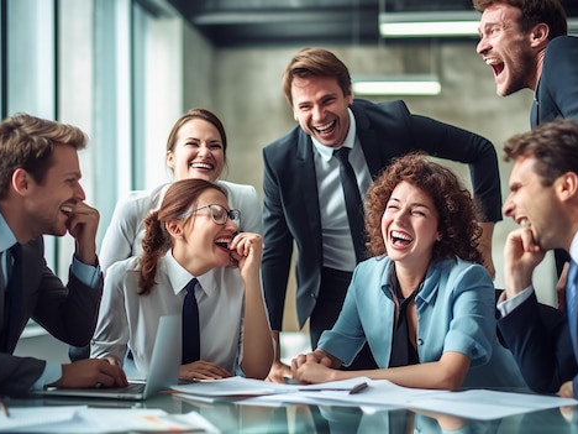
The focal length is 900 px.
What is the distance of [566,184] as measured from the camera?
6.36 ft

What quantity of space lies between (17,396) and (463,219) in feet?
4.57

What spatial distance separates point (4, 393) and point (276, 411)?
0.66 meters

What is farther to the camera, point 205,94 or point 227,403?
point 205,94

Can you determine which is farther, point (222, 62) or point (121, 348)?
point (222, 62)

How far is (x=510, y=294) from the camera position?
212 centimetres

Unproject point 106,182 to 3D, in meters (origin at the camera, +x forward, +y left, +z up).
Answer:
(7.58, 1.53, 0.29)

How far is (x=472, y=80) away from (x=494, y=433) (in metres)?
8.68

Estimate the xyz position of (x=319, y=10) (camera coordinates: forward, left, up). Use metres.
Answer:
(9.01, -0.30, 2.06)

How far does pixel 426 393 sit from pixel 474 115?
26.8 feet

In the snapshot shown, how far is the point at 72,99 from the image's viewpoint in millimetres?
6486

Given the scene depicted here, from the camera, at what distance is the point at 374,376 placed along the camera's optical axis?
230 cm

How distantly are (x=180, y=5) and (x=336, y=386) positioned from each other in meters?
7.09

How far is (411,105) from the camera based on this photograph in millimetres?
9997

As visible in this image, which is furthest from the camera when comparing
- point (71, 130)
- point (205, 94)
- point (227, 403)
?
point (205, 94)

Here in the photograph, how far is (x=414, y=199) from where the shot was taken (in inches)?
107

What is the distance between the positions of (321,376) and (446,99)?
26.2 ft

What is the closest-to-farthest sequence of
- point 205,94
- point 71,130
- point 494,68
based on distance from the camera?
1. point 71,130
2. point 494,68
3. point 205,94

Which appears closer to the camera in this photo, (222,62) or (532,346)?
(532,346)

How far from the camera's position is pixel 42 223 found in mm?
2353

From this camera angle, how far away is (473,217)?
9.10 ft

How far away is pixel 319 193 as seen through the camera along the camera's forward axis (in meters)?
3.55

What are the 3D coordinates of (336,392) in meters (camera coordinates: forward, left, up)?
(2.05, -0.11, -0.40)
